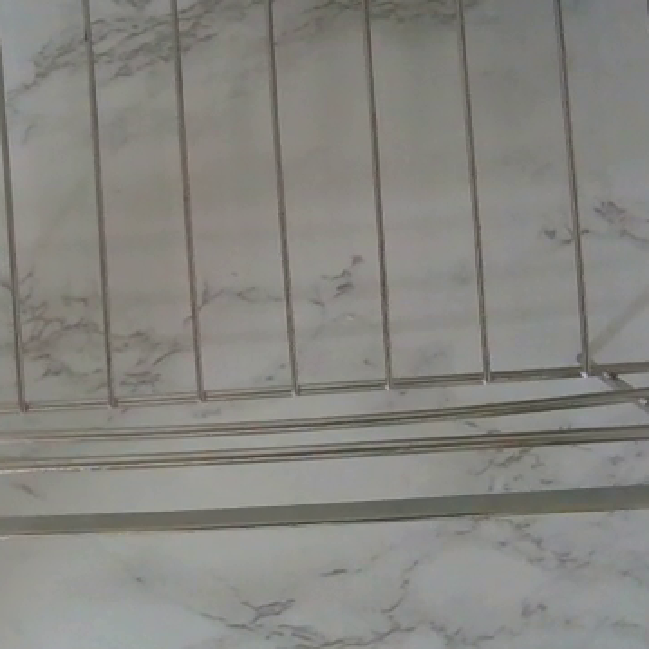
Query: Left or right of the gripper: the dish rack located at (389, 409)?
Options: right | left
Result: right
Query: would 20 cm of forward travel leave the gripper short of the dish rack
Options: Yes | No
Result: No
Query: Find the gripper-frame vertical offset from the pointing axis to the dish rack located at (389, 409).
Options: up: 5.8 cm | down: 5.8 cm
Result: down: 5.8 cm
